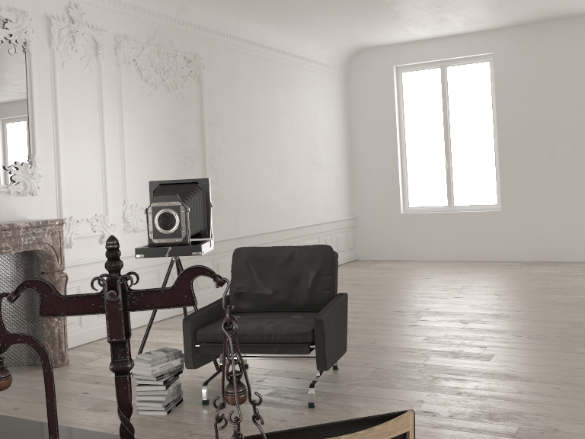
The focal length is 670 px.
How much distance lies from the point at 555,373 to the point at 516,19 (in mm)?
7010

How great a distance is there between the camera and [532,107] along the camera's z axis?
1072cm

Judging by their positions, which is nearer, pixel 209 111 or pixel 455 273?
pixel 209 111

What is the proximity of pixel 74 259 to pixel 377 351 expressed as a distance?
9.83 ft

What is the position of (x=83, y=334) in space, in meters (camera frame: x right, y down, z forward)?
(-2.00, 1.10, 6.57)

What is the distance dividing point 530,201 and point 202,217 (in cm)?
704

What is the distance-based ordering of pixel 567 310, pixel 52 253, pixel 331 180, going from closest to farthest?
pixel 52 253
pixel 567 310
pixel 331 180

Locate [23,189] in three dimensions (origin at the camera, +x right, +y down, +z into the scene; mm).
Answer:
(-2367, -267, 5955)

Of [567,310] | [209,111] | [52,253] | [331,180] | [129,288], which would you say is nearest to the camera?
[129,288]

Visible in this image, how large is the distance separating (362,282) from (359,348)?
3.78 meters

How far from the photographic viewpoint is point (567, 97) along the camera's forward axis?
1045cm

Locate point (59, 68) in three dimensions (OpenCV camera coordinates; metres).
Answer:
(-2.21, -1.43, 6.35)

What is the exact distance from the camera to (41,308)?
1066mm

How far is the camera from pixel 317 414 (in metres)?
4.28

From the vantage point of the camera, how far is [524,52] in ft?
35.1

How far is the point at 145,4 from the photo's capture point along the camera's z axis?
7.36m

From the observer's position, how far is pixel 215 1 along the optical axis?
26.9ft

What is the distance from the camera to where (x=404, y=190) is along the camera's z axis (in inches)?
473

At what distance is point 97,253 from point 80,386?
1853mm

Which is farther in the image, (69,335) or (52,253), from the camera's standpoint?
(69,335)

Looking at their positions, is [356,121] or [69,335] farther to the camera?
[356,121]

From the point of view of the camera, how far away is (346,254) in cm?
1195

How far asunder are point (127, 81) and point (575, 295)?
18.3 feet
